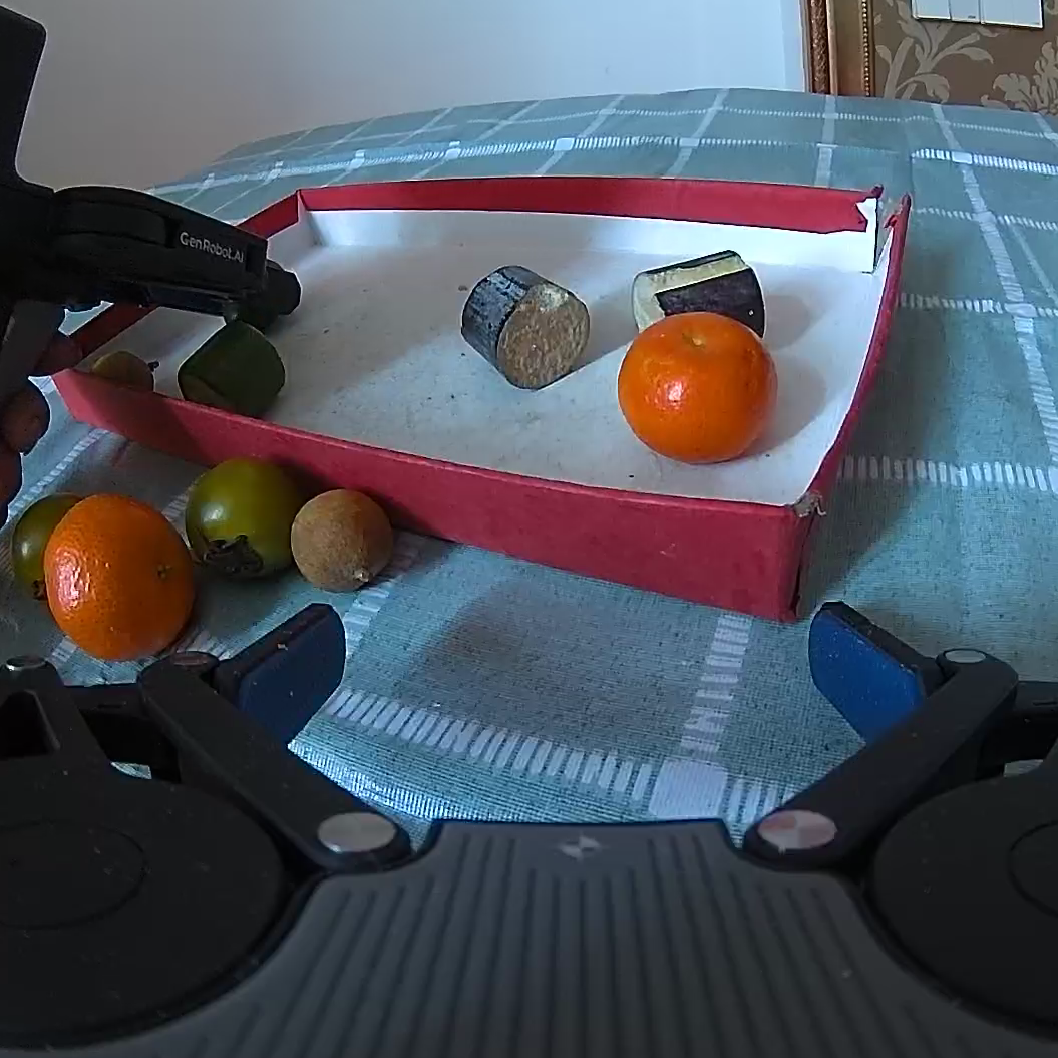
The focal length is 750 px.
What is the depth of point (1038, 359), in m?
0.232
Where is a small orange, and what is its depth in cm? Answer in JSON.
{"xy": [694, 377], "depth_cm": 19.3}
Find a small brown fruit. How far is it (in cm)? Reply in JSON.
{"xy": [343, 541], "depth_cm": 18.0}
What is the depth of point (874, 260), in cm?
28.5
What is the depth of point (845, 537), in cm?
18.2
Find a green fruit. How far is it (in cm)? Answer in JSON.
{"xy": [243, 508], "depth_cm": 18.3}
